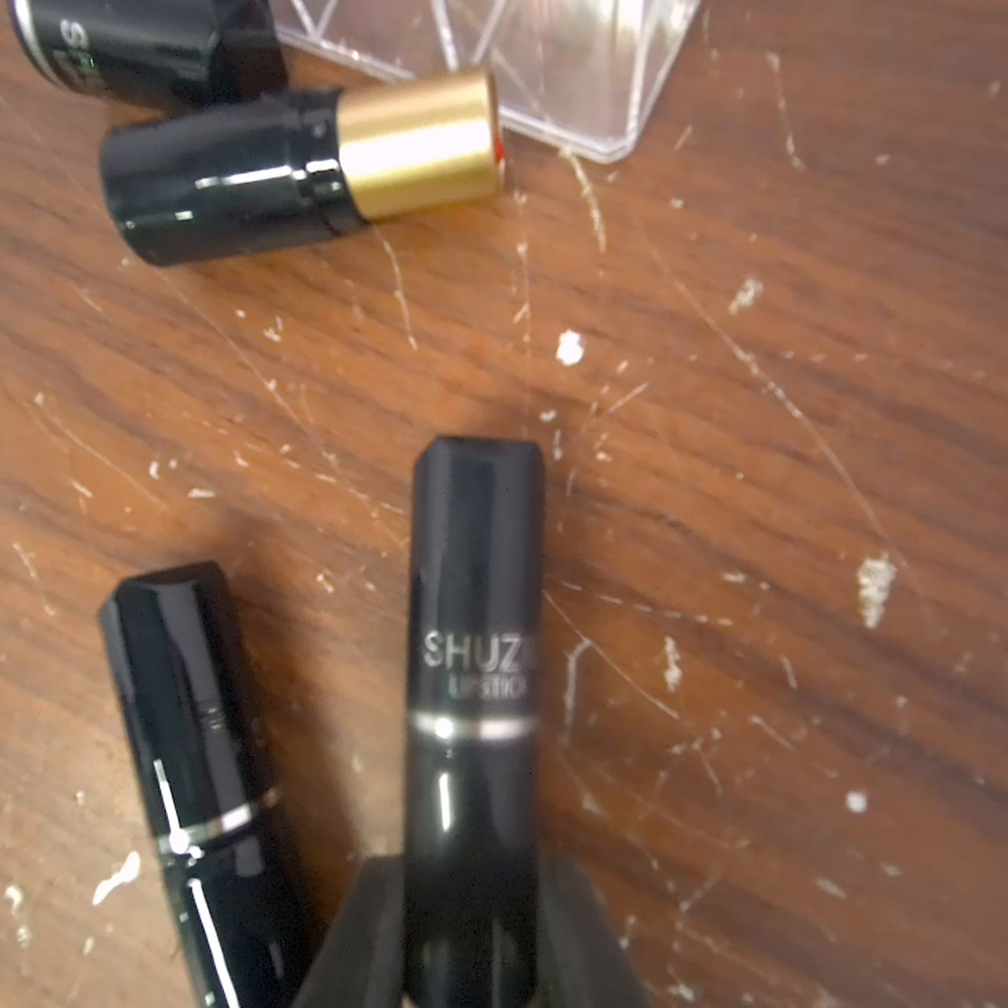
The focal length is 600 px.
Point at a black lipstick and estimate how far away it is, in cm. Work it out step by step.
Pixel: (494, 682)
Endpoints: (408, 730), (536, 732)
Span in pixels = sqrt((536 - 408)^2 + (732 - 730)^2) = 128 px
Actual span ≈ 2.0 cm
Distance from the camera = focal length * actual span / span in pixels = 600 * 2.0 / 128 = 9.4 cm
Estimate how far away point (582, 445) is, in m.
0.106
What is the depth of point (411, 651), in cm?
9.4
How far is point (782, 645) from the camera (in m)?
0.099
